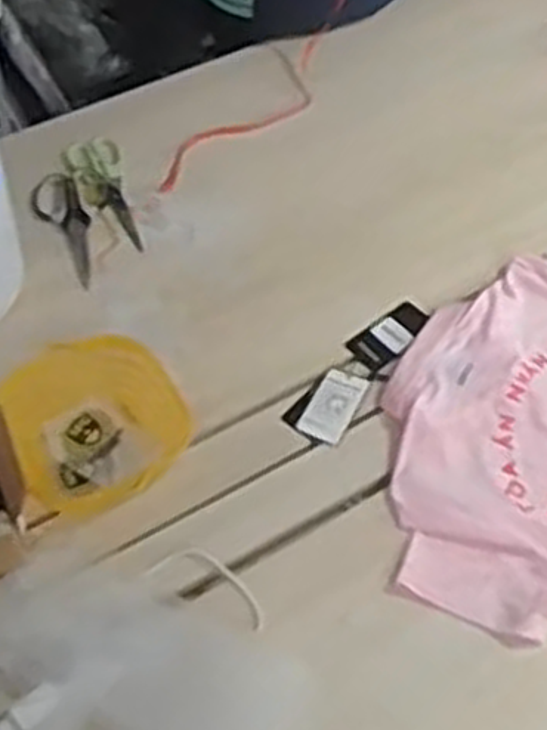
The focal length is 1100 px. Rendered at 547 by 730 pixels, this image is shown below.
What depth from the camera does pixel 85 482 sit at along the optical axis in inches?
43.44

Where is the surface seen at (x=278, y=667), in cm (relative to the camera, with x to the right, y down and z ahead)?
(0.4, 25.4, 99.9)

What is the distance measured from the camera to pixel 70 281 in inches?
49.04

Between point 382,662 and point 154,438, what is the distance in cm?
30.5

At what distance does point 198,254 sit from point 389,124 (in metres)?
0.346

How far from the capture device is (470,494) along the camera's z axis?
1.094m

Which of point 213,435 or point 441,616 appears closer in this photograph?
point 441,616

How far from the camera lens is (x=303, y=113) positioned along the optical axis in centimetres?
145.1

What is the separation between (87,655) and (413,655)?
0.279 metres

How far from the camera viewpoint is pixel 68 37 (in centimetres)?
235.6

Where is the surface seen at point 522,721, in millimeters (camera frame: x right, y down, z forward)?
(206, 290, 971)

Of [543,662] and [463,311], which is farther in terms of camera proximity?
[463,311]

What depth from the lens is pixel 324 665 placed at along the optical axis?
3.292 feet

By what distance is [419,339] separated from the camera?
3.961 feet

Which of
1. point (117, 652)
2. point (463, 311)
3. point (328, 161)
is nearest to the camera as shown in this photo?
point (117, 652)

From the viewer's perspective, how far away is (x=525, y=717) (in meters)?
0.972

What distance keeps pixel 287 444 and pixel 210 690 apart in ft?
0.845

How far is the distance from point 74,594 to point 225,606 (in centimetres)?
13.4

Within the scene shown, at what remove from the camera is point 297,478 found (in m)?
1.118

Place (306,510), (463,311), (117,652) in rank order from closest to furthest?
(117,652), (306,510), (463,311)

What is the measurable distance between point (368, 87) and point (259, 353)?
0.480 m

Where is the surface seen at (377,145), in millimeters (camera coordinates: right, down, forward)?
(136, -285, 1414)
